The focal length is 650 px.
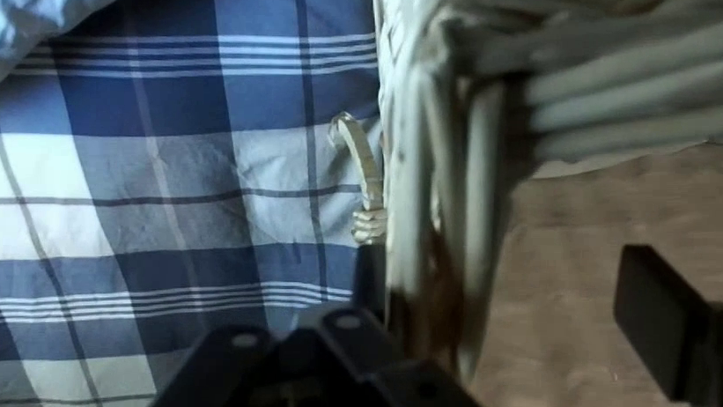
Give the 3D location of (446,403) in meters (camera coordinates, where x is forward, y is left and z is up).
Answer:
(0.091, -0.012, -0.028)

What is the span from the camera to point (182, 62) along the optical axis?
0.607m

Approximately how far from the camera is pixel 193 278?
0.765 m

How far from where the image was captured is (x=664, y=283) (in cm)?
13.8

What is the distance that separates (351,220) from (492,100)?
0.612 meters

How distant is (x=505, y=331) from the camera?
0.417 m

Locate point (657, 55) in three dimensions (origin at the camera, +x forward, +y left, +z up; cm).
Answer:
(10.7, -4.9, 2.5)

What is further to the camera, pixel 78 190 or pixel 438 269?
pixel 78 190

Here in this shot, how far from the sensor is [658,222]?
0.472 metres

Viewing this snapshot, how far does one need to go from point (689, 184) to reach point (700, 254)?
6.8cm

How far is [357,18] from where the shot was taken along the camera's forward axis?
590 mm

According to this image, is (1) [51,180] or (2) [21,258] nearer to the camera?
(1) [51,180]

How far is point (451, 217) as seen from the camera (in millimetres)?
122

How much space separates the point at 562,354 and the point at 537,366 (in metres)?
0.020

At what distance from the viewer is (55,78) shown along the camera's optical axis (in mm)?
617

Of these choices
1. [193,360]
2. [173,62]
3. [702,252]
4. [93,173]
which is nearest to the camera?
[193,360]

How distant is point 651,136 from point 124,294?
2.448 ft

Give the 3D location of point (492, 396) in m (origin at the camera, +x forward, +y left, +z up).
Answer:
(0.384, -0.079, -0.116)

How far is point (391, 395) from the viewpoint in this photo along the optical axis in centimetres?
9.3

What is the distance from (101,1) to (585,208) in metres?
0.416

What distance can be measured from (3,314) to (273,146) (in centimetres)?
40.7

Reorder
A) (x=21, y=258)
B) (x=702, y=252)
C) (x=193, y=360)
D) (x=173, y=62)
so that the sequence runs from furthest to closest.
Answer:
1. (x=21, y=258)
2. (x=173, y=62)
3. (x=702, y=252)
4. (x=193, y=360)

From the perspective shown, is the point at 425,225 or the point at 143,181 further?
the point at 143,181
